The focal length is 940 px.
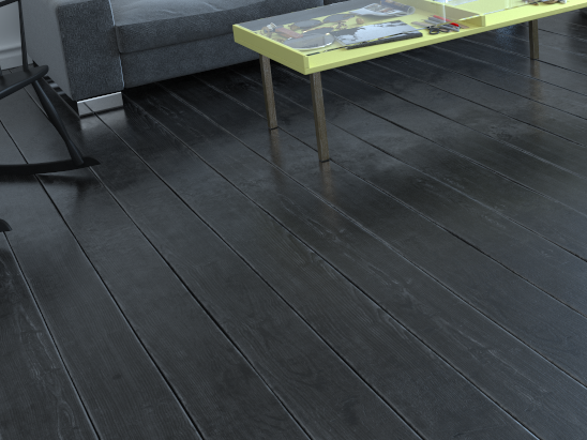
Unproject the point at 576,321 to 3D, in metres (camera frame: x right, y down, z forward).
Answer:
(0.63, 0.22, 2.14)

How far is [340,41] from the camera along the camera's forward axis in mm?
10823

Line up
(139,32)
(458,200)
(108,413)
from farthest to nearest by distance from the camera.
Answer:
1. (139,32)
2. (458,200)
3. (108,413)

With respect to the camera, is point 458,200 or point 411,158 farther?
point 411,158

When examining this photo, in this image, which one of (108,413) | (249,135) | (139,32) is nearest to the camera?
(108,413)

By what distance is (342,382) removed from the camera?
2.05 metres

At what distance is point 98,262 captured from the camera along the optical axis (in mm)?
2699

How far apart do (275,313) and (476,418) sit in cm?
61

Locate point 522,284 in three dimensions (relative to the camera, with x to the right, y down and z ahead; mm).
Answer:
(551, 152, 2316)

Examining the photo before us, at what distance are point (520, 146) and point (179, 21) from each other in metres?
1.60

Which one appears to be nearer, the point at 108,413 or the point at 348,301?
the point at 108,413

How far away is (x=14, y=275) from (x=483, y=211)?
1.31 metres

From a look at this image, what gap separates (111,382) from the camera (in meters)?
2.16

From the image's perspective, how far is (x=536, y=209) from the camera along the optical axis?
2.67m

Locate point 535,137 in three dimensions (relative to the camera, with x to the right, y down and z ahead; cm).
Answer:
(82, -27, 316)

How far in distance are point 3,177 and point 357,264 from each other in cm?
151

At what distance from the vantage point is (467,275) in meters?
2.38

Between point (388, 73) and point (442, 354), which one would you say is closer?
point (442, 354)

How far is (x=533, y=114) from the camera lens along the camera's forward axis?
337 centimetres

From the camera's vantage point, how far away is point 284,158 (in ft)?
10.6

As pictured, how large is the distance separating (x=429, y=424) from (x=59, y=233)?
1432 millimetres

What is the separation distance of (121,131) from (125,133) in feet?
0.13

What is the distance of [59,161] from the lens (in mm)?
3337
